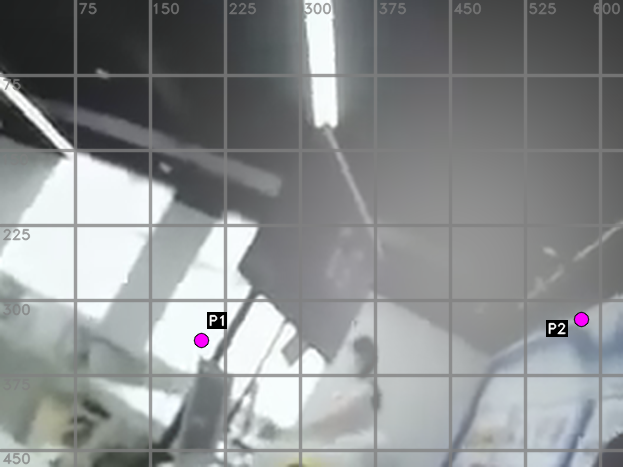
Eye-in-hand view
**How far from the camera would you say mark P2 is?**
Estimated at 2.82 m.

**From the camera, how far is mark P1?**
That's 4.45 m.

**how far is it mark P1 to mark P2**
3.25 m or so.

